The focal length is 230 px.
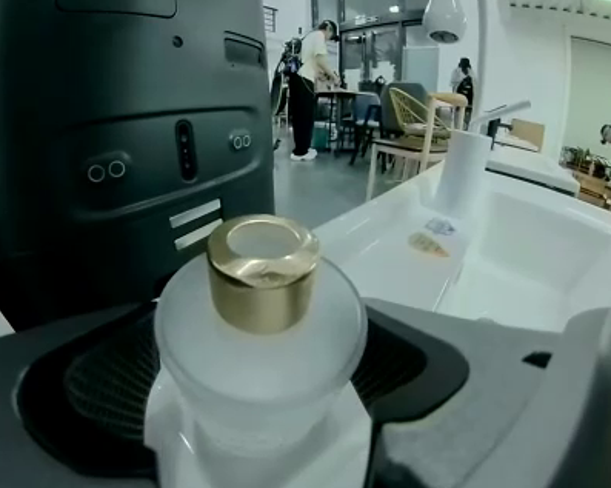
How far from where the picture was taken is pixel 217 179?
13.81 inches

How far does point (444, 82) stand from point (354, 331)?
4.730 metres

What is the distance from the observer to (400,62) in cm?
359.4

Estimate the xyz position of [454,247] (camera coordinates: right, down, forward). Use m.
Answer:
(0.167, 0.009, 0.251)

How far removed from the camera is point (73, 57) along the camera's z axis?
0.373 feet

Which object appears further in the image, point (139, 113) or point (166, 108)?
point (166, 108)

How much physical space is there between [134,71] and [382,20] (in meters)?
5.442

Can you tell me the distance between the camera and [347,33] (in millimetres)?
3839

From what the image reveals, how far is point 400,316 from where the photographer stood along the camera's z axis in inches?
3.72

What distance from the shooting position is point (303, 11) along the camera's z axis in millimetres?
3750

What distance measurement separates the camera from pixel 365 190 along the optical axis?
1.713 metres

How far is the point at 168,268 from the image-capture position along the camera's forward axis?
0.327m

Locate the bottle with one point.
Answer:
(260, 333)

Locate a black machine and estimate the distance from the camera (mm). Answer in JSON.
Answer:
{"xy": [106, 79], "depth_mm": 154}

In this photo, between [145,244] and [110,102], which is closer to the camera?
[110,102]

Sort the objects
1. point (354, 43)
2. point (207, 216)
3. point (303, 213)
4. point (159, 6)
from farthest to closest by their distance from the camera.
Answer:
point (354, 43) > point (303, 213) > point (207, 216) > point (159, 6)

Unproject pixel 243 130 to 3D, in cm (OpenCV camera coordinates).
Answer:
(-10.5, -19.9, 36.4)

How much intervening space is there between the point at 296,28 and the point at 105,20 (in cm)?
622.2

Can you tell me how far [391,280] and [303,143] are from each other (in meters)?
2.255
